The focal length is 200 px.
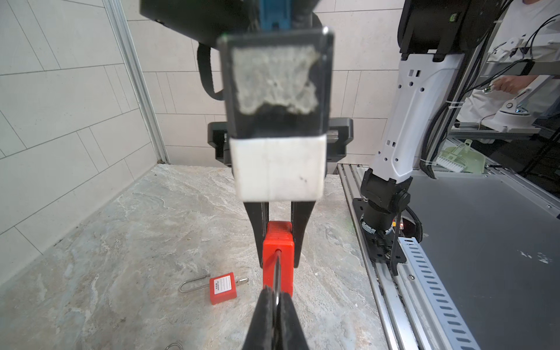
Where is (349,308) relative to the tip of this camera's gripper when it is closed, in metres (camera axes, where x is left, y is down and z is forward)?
(-0.142, 0.152, 0.251)

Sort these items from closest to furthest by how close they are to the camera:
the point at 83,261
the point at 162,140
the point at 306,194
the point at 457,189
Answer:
the point at 306,194 < the point at 83,261 < the point at 457,189 < the point at 162,140

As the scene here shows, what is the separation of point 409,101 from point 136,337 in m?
0.565

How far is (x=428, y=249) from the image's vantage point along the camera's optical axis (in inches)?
17.12

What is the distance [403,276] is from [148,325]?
0.473 metres

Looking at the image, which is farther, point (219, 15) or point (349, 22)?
point (349, 22)

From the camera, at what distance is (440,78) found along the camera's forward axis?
0.938ft

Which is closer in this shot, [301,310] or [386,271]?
[301,310]

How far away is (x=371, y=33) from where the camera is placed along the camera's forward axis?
0.556 meters

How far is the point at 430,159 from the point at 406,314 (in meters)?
0.548

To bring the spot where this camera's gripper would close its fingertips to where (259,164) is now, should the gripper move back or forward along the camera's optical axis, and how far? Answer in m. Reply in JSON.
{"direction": "back", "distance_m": 0.032}

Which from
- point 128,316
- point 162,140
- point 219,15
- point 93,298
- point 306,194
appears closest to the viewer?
point 306,194

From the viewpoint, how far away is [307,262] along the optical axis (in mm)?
421

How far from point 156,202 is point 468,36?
2.367ft

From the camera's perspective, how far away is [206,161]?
84.2 cm

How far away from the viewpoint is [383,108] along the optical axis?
2.135 feet

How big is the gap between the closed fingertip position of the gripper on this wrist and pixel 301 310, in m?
0.299

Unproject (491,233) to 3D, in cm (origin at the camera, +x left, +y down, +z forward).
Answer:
(-52.9, 10.5, 46.6)

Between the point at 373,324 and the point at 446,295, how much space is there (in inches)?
6.16

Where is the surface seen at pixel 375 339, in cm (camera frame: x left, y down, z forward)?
(-16.7, 22.6, 30.8)

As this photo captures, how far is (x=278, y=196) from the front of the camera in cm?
6.7

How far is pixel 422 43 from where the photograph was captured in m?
0.277

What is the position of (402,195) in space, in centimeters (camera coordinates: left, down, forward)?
(-26.7, 1.8, 39.4)

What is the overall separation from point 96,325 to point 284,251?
1.342ft

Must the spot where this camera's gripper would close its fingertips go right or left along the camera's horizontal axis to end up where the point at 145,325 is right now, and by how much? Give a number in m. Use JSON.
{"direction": "left", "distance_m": 0.209}

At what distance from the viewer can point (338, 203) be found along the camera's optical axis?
57.2 cm

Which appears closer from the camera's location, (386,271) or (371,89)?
(386,271)
